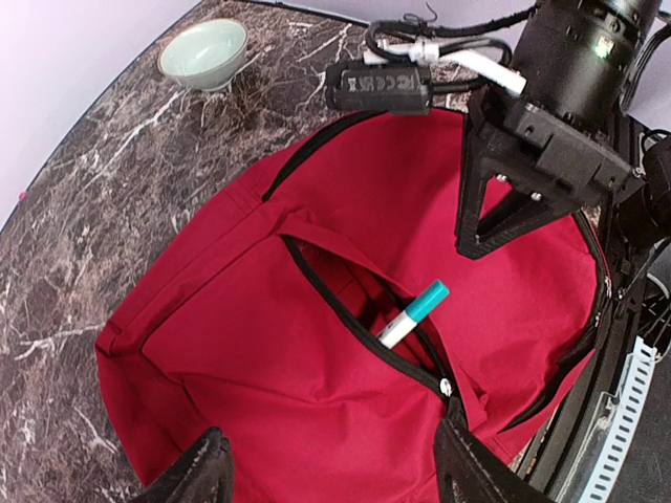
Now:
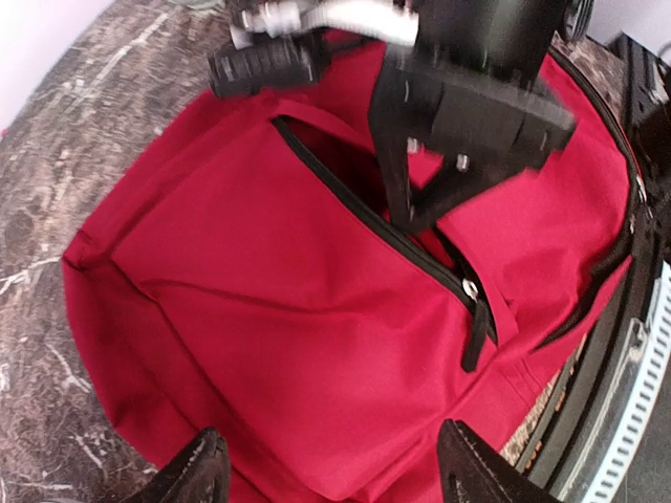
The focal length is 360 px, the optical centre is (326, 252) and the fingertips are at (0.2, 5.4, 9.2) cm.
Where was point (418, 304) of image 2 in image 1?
[402, 400]
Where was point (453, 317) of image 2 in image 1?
[431, 409]
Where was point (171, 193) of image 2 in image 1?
[192, 295]
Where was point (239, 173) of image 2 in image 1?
[252, 284]
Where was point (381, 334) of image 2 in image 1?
[371, 424]
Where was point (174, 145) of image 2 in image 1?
[192, 247]
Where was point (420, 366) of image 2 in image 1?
[403, 447]
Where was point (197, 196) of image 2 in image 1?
[216, 302]
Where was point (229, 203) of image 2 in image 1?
[243, 311]
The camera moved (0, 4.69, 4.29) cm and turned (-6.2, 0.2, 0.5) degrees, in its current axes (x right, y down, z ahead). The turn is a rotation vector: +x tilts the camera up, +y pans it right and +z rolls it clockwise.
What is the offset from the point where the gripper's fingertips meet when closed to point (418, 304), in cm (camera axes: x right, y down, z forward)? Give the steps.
Same point in image 1: (402, 400)
Lens distortion: too large to triangulate
Depth by eye ≈ 20.2 cm
Right of the camera ≈ 5.3 cm
Down from the camera ≈ 3.0 cm
From the fingertips = (right, down, depth) − fingertips = (5.3, 3.0, 20.2) − (0.2, 5.4, 9.2) = (5.1, -2.4, 11.0) cm
Between the fingers? no
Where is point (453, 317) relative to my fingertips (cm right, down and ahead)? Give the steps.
Same point in image 1: (431, 409)
Lens distortion: too large to triangulate
Depth by eye ≈ 20.1 cm
Right of the camera ≈ 7.5 cm
Down from the camera ≈ 3.8 cm
From the fingertips = (right, down, depth) − fingertips = (7.5, 3.8, 20.1) − (0.2, 5.4, 9.2) = (7.3, -1.6, 10.9) cm
Between the fingers? no
